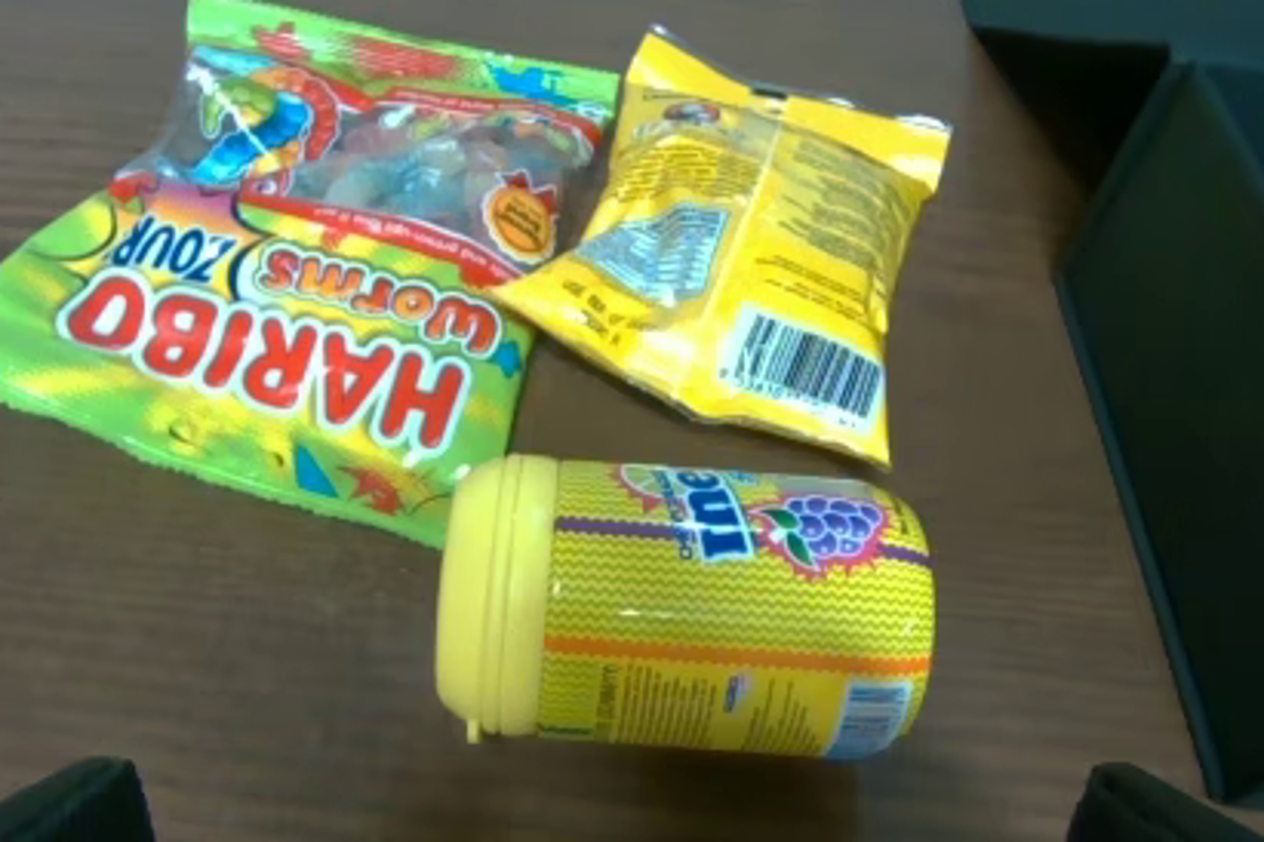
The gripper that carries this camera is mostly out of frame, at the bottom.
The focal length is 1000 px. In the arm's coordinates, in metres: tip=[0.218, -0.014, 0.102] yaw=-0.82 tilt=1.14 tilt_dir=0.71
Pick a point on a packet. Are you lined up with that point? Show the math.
Packet: pixel (241, 318)
Spot straight below the gripper: below the image
Gap right in the image ≈ -0.088 m
Gap up in the image ≈ 0.161 m
Image right, in the arm's axes = (cos(yaw), sin(yaw)) = (cos(-0.82), sin(-0.82)) = (0.682, -0.731)
Image up, in the arm's axes = (-sin(yaw), cos(yaw)) = (0.731, 0.682)
Move = gap right × image right + gap up × image up = -0.088 × (0.682, -0.731) + 0.161 × (0.731, 0.682) = (0.058, 0.174) m
New position = tip + move = (0.218, -0.014) + (0.058, 0.174) = (0.276, 0.160) m
Length of the move = √(0.058² + 0.174²) = 0.183 m
Lined up (within 0.02 m)? 0.183 ≥ 0.02, so no
